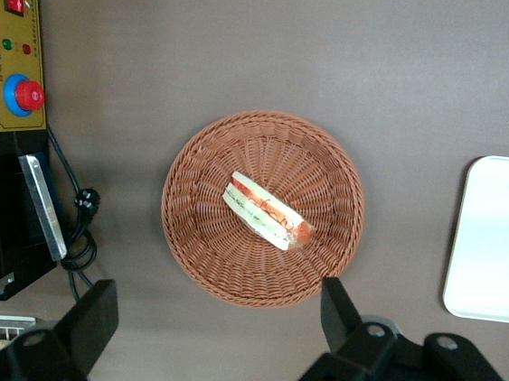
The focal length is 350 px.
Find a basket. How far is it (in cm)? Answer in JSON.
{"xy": [200, 246], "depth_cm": 55.6}
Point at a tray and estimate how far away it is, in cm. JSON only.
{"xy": [500, 236], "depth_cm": 55.0}
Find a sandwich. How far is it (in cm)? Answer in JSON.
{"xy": [268, 211], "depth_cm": 47.6}
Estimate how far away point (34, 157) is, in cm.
47.6
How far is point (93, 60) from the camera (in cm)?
54.2
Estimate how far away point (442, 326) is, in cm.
57.7
